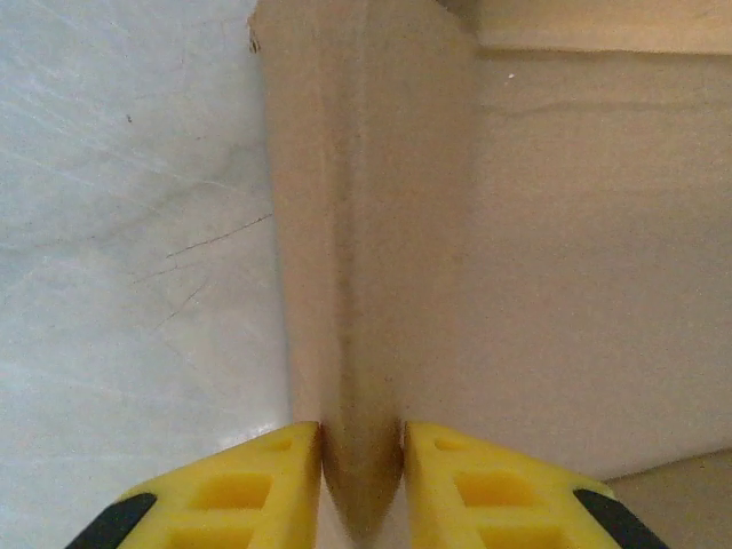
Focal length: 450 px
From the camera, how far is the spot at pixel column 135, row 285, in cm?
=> 11.1 cm
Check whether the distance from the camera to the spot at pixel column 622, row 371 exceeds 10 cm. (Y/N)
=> Y
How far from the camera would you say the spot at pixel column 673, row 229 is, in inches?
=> 6.1 in
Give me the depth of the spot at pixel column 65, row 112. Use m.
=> 0.098 m
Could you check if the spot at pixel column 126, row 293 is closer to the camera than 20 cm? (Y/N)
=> Y
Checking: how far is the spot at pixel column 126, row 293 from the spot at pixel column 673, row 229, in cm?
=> 17.4 cm
